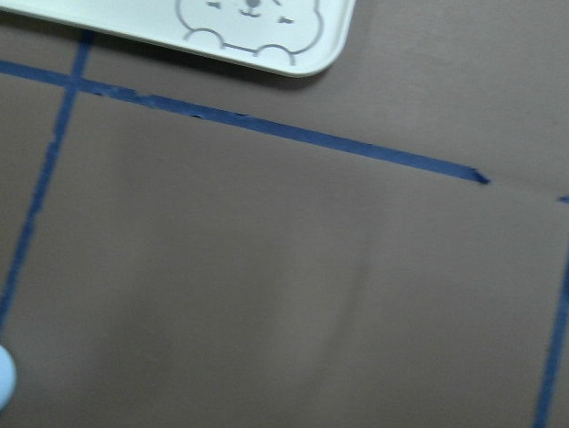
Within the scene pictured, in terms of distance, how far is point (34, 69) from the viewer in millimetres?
320

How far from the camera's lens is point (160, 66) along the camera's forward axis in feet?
1.05

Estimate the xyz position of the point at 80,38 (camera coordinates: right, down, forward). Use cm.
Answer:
(-15.6, -13.4, 32.2)

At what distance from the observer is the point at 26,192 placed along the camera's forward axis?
313 millimetres

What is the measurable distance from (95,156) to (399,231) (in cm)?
23.3

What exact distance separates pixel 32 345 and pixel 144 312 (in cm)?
8.4

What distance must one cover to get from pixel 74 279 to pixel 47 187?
0.233ft

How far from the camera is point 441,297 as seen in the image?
31.1 cm

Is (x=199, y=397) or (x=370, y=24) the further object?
(x=370, y=24)

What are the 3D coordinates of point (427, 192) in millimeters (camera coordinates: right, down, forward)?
(107, -16, 316)

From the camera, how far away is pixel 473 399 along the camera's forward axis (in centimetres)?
30.5

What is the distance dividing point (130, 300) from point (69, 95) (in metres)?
0.16

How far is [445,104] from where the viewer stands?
0.32m

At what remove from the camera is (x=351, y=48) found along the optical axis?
1.061 ft

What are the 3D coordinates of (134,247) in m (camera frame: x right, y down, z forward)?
(-0.111, 0.025, 0.311)

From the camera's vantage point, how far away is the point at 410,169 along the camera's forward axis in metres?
0.32

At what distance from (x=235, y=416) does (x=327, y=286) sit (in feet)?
0.37

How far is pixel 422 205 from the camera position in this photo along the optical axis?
0.32m

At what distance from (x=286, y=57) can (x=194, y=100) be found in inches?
3.04
